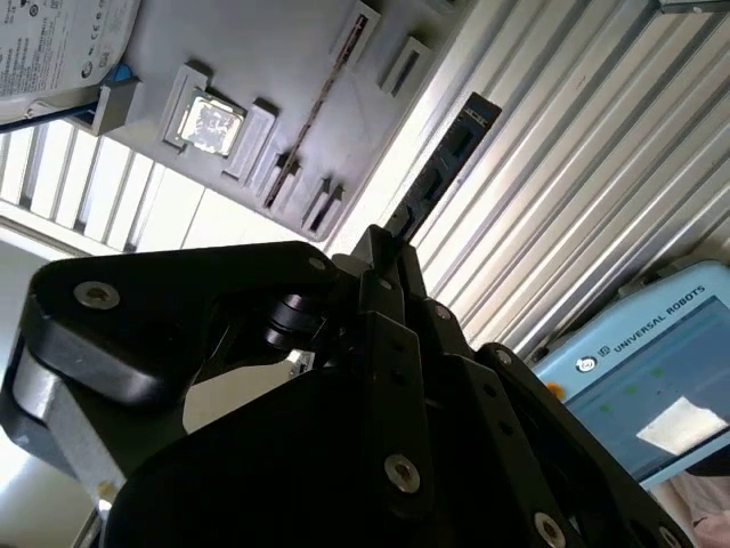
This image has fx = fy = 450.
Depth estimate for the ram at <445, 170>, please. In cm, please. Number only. 14.0
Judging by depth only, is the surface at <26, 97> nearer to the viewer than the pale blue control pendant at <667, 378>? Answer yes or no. Yes.
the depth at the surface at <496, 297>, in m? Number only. 0.386
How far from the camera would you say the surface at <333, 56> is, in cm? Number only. 27.8
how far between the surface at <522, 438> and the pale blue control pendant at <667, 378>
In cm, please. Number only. 39.3
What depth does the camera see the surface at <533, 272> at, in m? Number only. 0.375
